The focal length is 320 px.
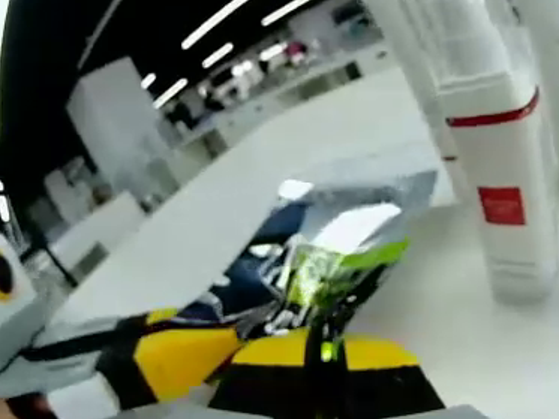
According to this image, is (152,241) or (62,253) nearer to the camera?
(152,241)

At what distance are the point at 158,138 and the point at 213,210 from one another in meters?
4.025

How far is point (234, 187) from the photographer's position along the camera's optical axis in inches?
21.16

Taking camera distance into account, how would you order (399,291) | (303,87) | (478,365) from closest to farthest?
(478,365) → (399,291) → (303,87)

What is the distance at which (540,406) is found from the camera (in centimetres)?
6.6

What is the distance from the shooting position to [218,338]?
13.5 centimetres

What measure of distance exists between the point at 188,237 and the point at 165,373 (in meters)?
0.327

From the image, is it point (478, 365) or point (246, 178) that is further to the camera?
point (246, 178)

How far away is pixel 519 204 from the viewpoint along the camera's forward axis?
0.078 m

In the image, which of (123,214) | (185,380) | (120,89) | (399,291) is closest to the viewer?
(185,380)

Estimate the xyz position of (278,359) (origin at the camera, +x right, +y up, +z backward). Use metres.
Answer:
(-0.002, -0.047, -0.092)

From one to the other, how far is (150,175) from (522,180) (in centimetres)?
418.8

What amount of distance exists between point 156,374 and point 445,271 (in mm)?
154

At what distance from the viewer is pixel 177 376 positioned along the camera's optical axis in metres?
0.125

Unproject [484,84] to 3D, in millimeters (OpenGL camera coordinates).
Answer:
(54, 34, -67)

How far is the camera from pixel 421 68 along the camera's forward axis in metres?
0.138

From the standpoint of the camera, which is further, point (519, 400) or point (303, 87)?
point (303, 87)

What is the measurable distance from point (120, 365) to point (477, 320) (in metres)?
0.161

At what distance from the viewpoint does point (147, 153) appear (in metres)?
3.985

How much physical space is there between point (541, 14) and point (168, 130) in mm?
4374

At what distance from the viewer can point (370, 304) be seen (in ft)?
0.529

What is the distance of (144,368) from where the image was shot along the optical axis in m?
0.121

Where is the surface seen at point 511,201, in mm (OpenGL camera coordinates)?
(71, 2, -79)
